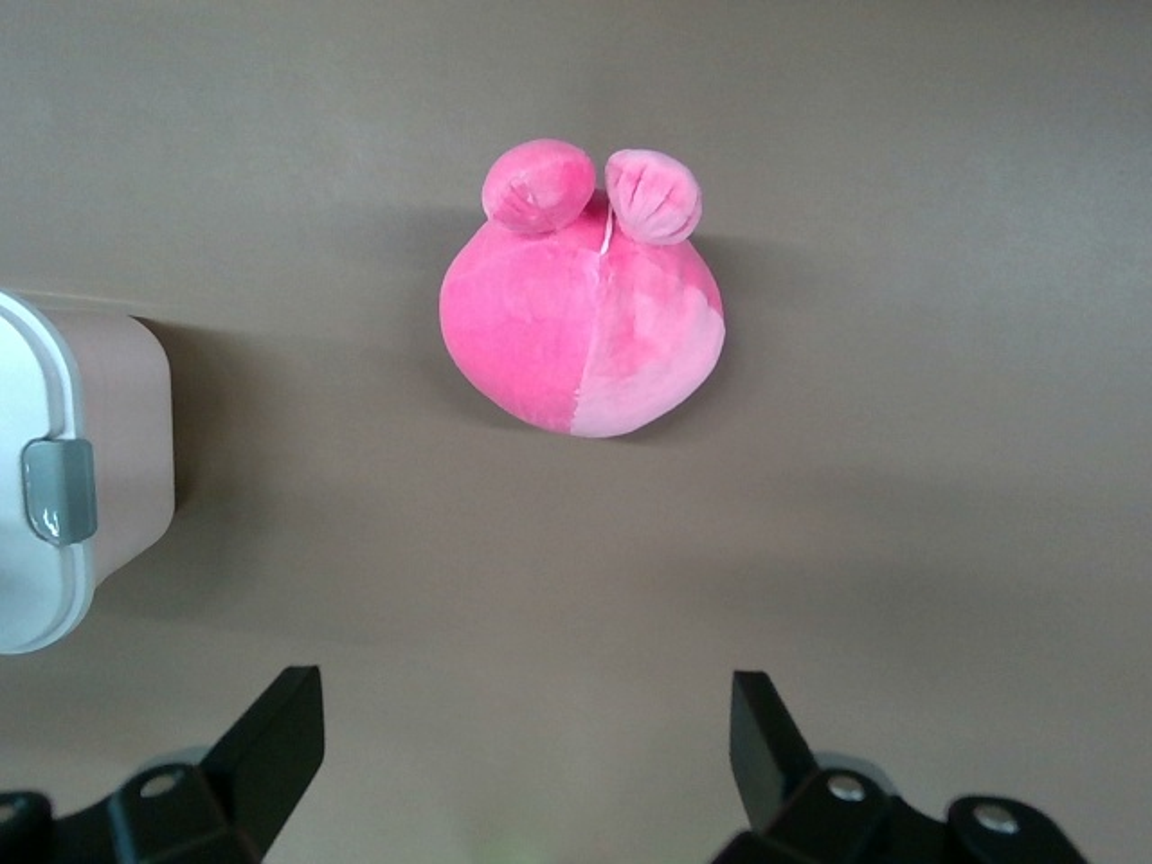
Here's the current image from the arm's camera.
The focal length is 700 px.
Prompt: If this photo were flipped vertically, top to bottom, would the lid be on the left or right side of the toy?
Response: left

Prompt: A hand sweeping in sideways from the left side of the frame would come level with which one first, the lid or the toy?
Response: the lid

Prompt: Viewed upside down, would the lid look lower in the photo than the toy?
Response: no

